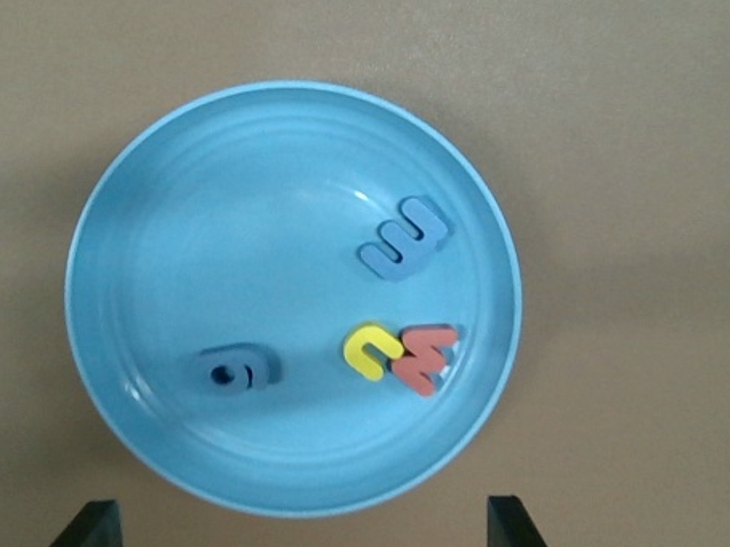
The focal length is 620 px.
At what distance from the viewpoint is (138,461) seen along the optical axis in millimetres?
309

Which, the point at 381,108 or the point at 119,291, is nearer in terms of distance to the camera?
the point at 381,108

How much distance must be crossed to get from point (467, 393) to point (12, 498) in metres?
0.238

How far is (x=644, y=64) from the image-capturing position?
273mm

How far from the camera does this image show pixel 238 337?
11.41 inches

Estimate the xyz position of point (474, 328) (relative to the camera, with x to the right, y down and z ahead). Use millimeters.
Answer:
(50, 25, 285)

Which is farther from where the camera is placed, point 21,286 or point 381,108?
point 21,286

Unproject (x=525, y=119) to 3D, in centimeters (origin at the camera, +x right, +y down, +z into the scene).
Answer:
(7.1, -6.8, 27.6)

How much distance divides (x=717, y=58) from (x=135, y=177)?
25.5 centimetres

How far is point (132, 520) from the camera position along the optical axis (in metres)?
0.316

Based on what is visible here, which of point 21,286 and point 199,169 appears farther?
point 21,286

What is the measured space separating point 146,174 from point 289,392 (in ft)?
0.392

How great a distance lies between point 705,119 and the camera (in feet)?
0.916

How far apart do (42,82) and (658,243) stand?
28.6cm

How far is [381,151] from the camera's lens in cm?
26.6

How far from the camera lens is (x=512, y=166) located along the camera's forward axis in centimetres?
28.1

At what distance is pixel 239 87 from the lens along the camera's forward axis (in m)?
0.244

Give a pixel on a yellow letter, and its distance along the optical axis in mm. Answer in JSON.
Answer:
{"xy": [358, 347], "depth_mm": 287}

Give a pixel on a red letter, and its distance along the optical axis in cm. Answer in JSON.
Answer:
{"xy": [424, 358], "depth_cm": 28.9}
